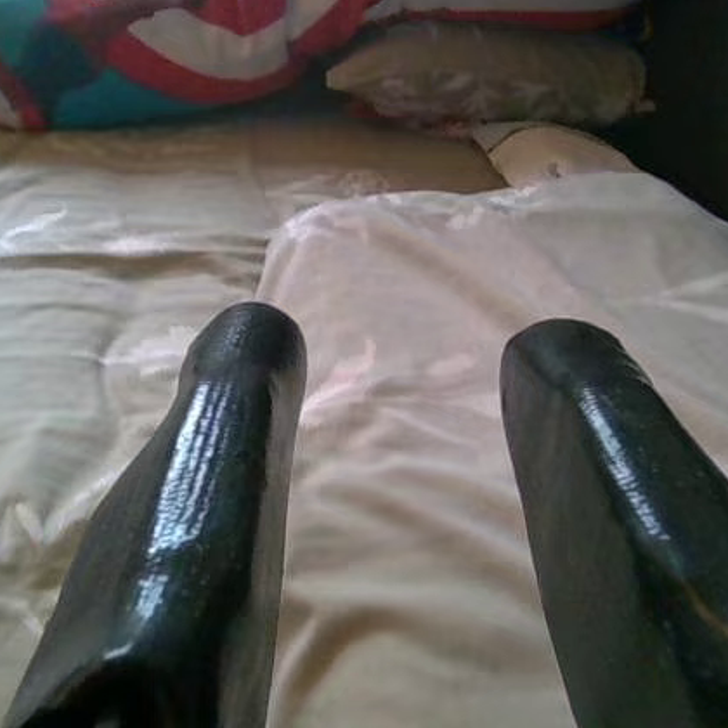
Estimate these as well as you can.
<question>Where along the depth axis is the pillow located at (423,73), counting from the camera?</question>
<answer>85.0 cm.</answer>
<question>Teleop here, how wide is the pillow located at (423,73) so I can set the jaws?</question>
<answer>11.2 cm.</answer>
